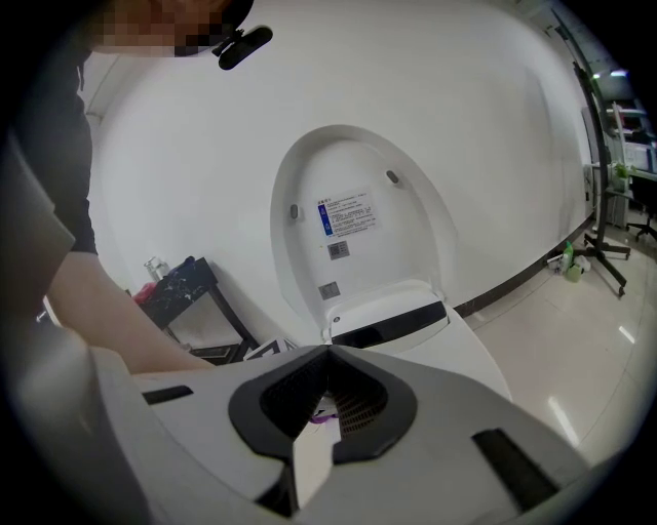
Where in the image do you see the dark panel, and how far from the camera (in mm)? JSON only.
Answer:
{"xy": [389, 323], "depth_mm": 355}

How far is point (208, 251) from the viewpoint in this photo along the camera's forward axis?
609 millimetres

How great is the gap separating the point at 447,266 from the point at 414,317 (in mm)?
162

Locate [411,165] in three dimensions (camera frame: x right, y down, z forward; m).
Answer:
(0.198, -0.234, 0.316)

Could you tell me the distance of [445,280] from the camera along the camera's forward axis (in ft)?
1.208

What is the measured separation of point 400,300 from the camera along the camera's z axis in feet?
1.293

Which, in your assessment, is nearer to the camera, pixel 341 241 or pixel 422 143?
pixel 341 241

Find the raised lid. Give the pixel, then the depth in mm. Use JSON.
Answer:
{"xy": [358, 220], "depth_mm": 378}

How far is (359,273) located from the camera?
0.398 metres

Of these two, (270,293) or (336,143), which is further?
(270,293)

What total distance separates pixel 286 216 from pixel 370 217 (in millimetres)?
207

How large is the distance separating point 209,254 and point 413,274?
0.813m

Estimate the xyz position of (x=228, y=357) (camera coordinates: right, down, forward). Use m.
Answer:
(-0.471, 0.446, 0.581)

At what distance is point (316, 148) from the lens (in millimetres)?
344

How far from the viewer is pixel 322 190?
0.368 meters

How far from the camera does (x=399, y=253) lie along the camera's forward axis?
0.385 metres

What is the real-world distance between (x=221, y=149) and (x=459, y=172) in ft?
3.235

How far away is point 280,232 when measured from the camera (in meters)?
0.367

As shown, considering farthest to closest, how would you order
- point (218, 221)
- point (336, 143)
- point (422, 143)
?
point (218, 221), point (422, 143), point (336, 143)
